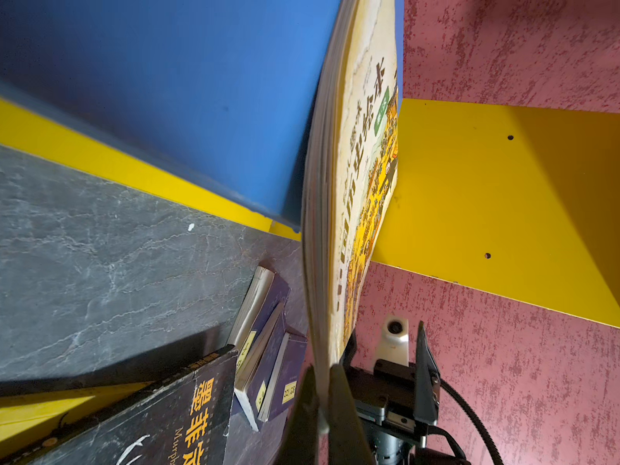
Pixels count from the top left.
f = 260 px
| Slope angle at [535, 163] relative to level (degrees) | 89 deg |
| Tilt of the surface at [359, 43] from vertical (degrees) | 83 deg |
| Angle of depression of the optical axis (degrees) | 21 deg |
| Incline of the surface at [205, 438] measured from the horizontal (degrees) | 8 deg |
